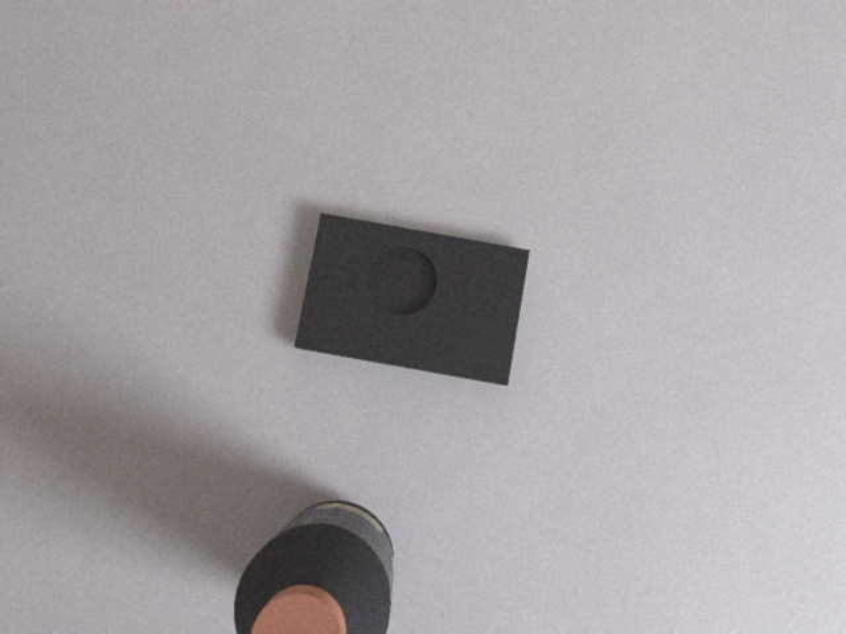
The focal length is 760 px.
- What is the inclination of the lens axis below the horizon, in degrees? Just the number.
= 83
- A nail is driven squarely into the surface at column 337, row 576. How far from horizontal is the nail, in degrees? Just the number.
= 32
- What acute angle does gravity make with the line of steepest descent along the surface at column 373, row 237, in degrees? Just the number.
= 90
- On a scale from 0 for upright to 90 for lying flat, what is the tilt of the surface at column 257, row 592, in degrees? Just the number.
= 32
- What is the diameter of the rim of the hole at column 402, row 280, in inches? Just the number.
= 1.4
